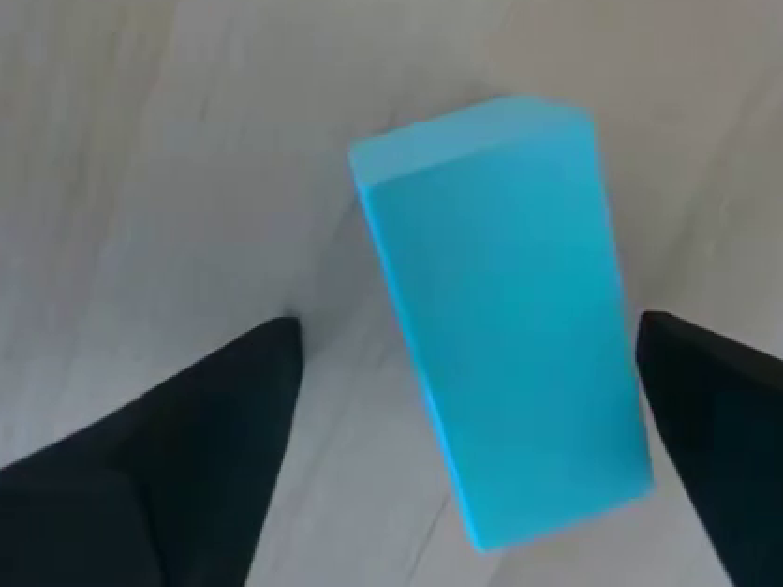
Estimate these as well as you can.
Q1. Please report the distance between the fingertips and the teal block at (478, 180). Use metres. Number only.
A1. 0.046

